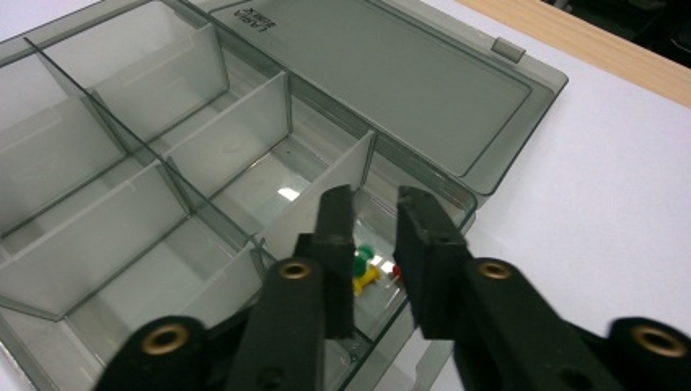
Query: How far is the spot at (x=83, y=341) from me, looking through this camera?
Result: 13.0 cm
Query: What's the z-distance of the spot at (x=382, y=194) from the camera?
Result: 17.1 cm
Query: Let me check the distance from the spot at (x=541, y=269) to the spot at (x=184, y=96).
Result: 19.1 cm
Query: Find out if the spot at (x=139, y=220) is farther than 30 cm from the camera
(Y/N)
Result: N
